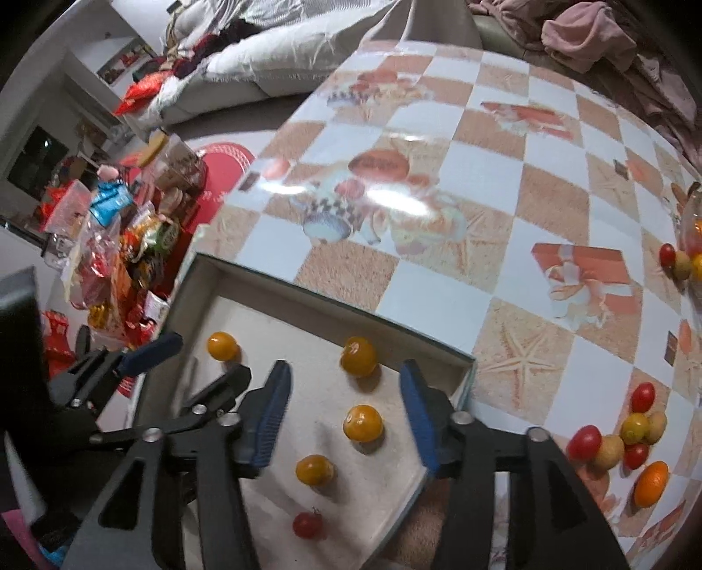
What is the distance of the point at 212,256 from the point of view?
18.2 cm

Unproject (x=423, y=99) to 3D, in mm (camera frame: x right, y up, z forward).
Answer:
(84, 213, 221)

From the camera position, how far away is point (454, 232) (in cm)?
17.2

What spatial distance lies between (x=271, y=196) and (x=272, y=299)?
0.104 meters

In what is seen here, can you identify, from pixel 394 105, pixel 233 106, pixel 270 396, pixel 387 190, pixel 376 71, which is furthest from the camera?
pixel 233 106

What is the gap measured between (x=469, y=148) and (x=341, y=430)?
240 millimetres

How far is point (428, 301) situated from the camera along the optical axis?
6.47 inches

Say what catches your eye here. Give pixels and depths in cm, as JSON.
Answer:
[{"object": "box", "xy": [307, 294], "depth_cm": 15.7}, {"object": "small red tomato", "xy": [307, 524], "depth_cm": 12.1}, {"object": "checked tablecloth", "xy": [483, 176], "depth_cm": 17.7}]

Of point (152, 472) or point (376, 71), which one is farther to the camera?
point (376, 71)

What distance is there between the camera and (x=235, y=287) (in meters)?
0.211

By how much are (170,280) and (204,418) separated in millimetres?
463

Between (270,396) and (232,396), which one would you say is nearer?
(270,396)

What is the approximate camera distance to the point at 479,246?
0.536ft

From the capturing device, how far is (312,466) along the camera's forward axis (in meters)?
0.131

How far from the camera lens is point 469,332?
0.497ft

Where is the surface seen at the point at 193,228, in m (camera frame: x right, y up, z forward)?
(-0.362, 0.171, 0.561)

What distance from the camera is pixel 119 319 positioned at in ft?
1.515

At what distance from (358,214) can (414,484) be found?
18.2cm
